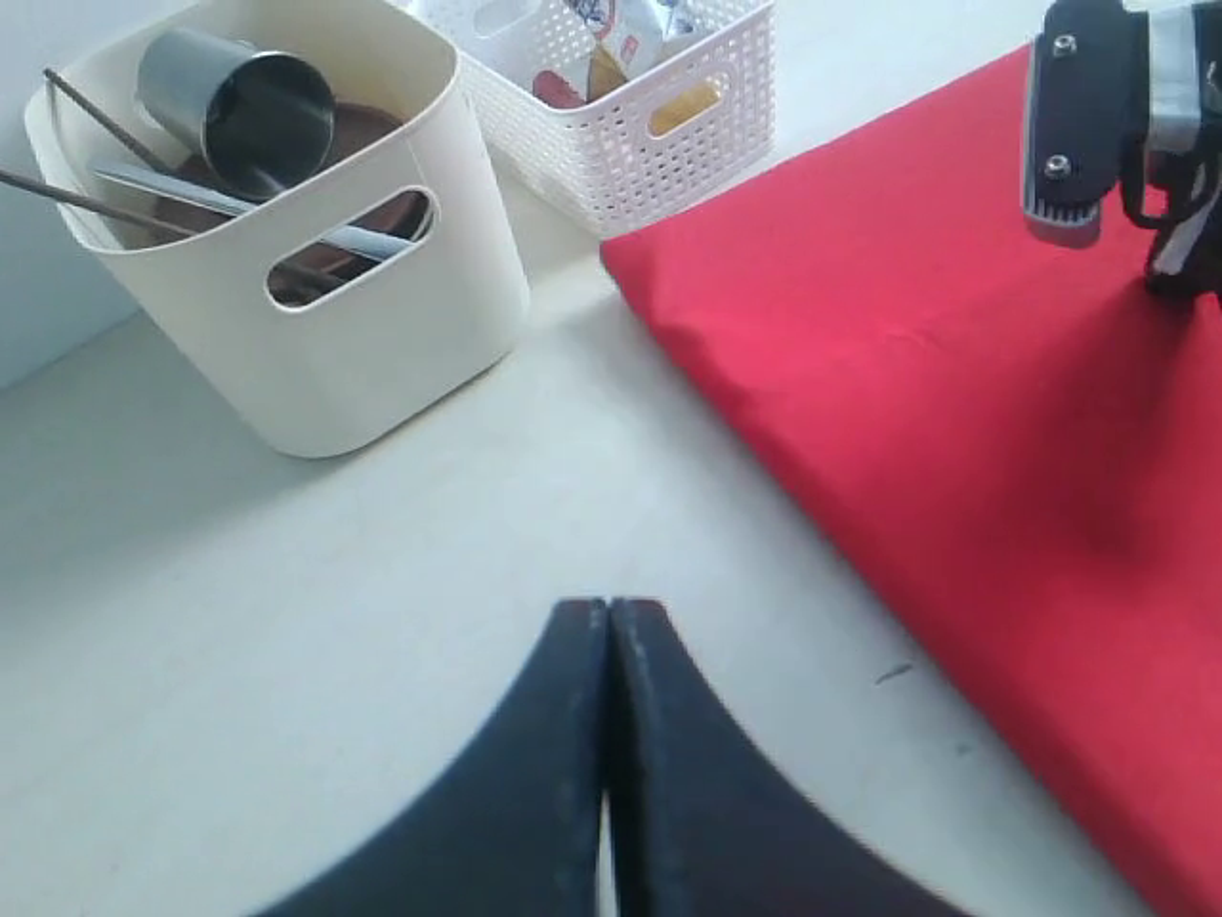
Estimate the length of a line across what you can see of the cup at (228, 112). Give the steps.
Actual span ≈ 6.7 cm
Endpoints: (194, 150), (284, 51)
Span in pixels = √((284 − 194)² + (150 − 51)²) = 134 px
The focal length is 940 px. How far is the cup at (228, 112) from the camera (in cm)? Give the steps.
Distance = focal length × actual span / span in pixels = 940 × 6.7 / 134 = 47.0 cm
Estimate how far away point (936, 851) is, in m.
0.29
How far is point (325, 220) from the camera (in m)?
0.37
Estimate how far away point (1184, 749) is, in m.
0.28
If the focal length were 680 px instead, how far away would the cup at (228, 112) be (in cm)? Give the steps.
Distance = focal length × actual span / span in pixels = 680 × 6.7 / 134 = 34.0 cm
